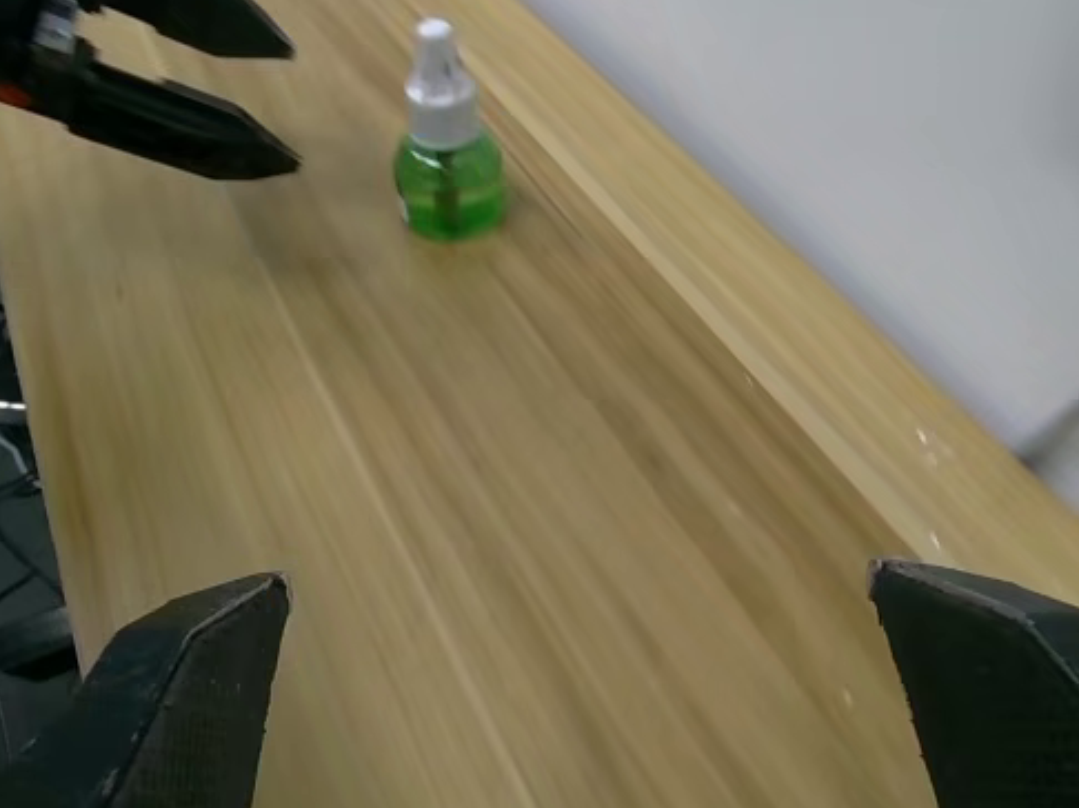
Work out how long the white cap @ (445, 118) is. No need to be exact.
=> 5 cm
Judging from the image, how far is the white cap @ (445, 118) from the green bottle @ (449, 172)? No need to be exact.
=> 2 cm
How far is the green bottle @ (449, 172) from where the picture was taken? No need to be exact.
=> 34 cm
